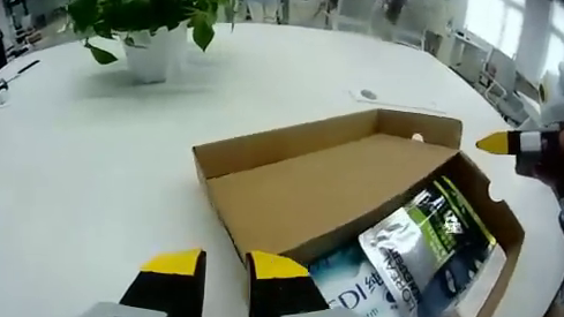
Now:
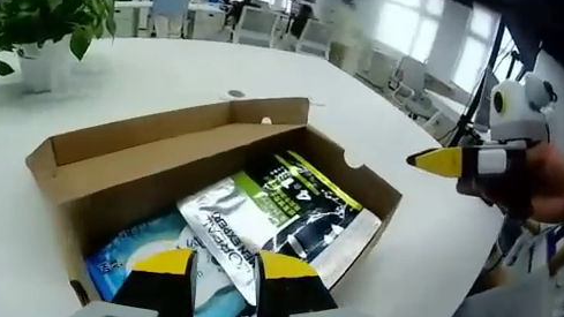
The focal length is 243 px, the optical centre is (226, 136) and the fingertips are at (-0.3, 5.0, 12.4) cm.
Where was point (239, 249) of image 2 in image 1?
[409, 285]
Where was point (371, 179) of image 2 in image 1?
[506, 214]
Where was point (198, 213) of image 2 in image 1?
[379, 249]
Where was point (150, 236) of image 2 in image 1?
[330, 274]
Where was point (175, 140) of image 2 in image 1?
[327, 153]
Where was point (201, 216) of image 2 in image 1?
[381, 251]
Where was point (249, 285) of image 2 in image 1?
out of view
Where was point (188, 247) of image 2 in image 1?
[366, 284]
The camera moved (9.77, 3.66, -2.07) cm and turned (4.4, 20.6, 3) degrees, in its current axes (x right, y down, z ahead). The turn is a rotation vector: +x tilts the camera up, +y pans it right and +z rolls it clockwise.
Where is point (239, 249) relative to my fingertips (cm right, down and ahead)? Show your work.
Same point in image 1: (409, 285)
Lens distortion: too large to triangulate
Estimated depth ~ 19.3 cm
Right of the camera ~ 1.1 cm
Down from the camera ~ 9.7 cm
Offset = (right, down, depth) - fingertips = (1.1, 9.7, 19.3) - (-0.3, 5.0, 12.4) = (1.4, 4.7, 6.9) cm
Would the fingertips close on that exact spot? no
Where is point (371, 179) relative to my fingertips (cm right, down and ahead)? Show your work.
Same point in image 1: (506, 214)
Lens distortion: too large to triangulate
Estimated depth ~ 23.8 cm
Right of the camera ~ 16.6 cm
Down from the camera ~ 4.8 cm
Offset = (right, down, depth) - fingertips = (16.6, 4.8, 23.8) - (-0.3, 5.0, 12.4) = (16.9, -0.2, 11.4) cm
Would the fingertips close on that exact spot? no
